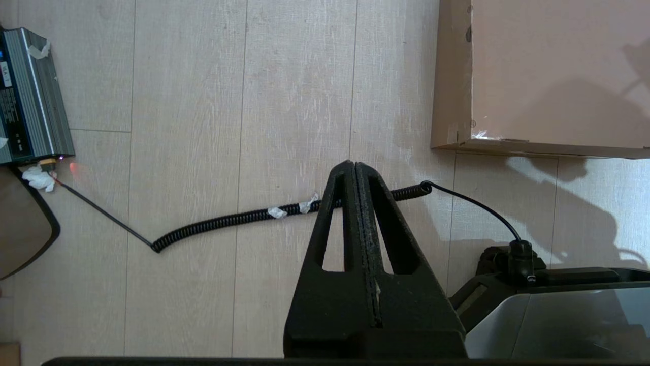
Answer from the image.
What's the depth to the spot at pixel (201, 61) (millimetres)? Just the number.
595

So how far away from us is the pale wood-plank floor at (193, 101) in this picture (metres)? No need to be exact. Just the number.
0.60

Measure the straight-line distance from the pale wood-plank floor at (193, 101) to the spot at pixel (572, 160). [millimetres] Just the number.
741

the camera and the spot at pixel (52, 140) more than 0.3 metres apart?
yes

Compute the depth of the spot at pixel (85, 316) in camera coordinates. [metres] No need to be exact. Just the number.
0.66

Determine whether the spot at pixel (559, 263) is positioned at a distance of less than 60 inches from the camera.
yes

